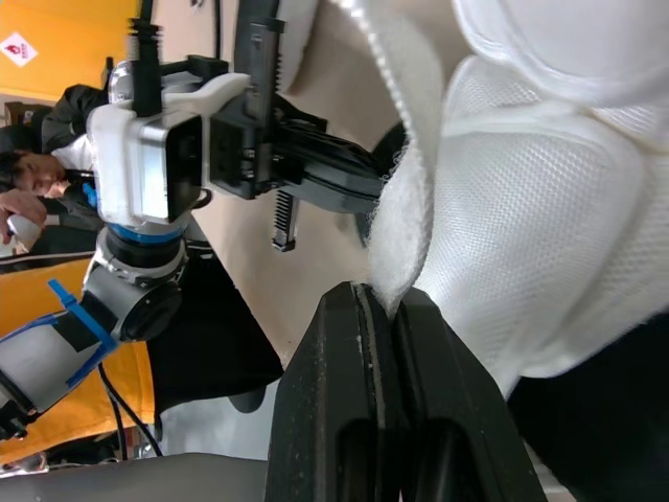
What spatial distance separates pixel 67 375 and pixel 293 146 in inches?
10.49

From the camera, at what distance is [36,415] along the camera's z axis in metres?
0.299

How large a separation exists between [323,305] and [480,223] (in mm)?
77

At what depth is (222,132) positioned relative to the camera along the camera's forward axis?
7.48 inches

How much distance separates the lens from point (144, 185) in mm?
163

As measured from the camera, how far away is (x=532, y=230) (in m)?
0.118

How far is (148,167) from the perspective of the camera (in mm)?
159

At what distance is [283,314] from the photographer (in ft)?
1.056

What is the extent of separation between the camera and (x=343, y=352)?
6.4 cm

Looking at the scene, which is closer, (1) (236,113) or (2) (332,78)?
(1) (236,113)

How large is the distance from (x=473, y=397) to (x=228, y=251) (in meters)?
0.379

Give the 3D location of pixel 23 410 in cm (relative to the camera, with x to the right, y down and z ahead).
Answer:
(-22.4, 11.1, 29.0)

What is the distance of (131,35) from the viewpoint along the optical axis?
14.8 cm

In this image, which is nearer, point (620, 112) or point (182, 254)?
point (620, 112)

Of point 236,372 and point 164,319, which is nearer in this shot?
point 164,319

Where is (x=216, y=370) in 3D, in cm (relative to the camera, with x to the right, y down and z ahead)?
(-24.1, 23.2, 82.1)

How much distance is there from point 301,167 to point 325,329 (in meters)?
0.139
